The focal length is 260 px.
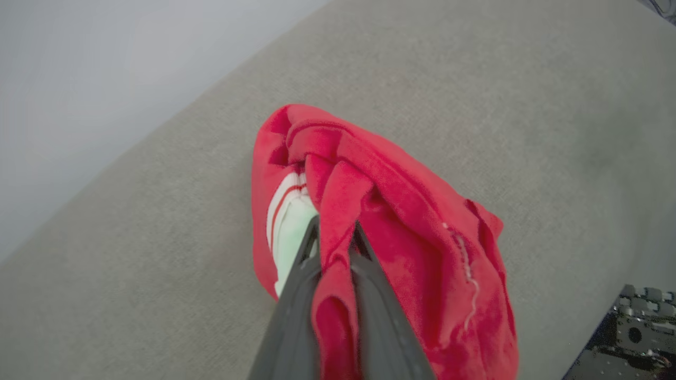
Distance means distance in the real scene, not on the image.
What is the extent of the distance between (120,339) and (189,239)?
0.109 m

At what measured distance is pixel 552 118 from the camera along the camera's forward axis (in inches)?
11.47

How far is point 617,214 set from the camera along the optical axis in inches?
10.49

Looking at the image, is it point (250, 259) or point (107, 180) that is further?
point (107, 180)

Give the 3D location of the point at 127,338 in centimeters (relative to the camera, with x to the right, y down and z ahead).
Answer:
(-19.7, 14.6, 23.5)

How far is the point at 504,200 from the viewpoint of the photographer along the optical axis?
0.263 metres

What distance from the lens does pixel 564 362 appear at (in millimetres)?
227

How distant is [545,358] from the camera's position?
0.752 ft

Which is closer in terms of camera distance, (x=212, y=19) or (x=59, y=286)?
(x=59, y=286)

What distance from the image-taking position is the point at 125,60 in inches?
13.80

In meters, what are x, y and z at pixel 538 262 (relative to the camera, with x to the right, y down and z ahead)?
(0.199, 0.078, 0.250)

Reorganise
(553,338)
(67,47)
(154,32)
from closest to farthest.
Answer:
(553,338)
(67,47)
(154,32)

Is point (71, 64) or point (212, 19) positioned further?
point (212, 19)

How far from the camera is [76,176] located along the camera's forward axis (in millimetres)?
399

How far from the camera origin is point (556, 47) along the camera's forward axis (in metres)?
0.325

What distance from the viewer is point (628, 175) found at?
0.278m

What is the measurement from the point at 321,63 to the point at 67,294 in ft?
1.258

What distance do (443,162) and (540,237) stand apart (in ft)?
0.396

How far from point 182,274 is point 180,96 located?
13.00 inches

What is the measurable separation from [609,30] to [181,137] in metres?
0.594

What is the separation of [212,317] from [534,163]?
14.14 inches

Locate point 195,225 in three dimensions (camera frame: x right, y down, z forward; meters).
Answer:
(-0.145, 0.044, 0.267)

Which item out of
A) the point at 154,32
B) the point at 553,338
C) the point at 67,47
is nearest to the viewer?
the point at 553,338
